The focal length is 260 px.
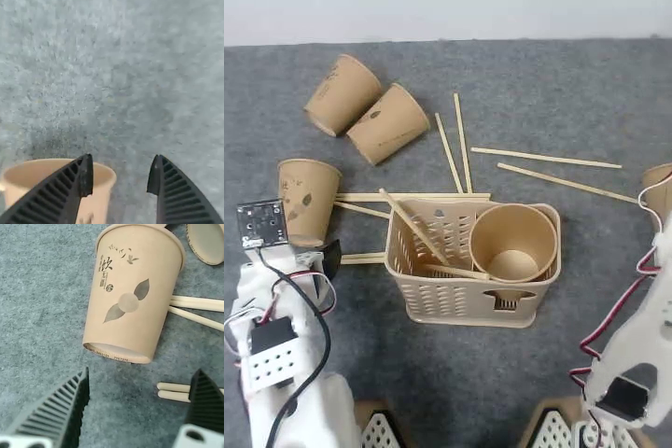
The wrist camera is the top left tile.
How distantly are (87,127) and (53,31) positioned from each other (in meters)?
0.086

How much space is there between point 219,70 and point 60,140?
0.163 meters

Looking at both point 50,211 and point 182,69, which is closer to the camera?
point 50,211

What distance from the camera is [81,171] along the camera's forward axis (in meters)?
0.122

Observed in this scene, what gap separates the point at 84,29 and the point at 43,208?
0.173m

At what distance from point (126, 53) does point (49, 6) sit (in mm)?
76

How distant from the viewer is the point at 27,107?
0.699 feet

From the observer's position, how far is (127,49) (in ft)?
0.780

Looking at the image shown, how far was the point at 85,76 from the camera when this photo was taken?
8.92 inches

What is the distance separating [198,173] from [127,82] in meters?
0.104

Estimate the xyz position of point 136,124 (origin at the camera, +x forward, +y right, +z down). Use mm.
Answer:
(233, 22, 11)

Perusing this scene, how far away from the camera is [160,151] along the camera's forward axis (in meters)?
0.234

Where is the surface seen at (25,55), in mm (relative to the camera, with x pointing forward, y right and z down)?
(216, -71, -46)

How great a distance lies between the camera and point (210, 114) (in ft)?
0.820

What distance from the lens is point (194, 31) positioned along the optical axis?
0.254m

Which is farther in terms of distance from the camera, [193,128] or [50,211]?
[193,128]

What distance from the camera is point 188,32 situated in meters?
0.252

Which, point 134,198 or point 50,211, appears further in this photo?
point 134,198

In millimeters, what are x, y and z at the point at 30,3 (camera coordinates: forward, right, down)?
(221, -67, -90)

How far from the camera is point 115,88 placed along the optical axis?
23.2cm

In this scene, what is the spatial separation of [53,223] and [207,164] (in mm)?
188
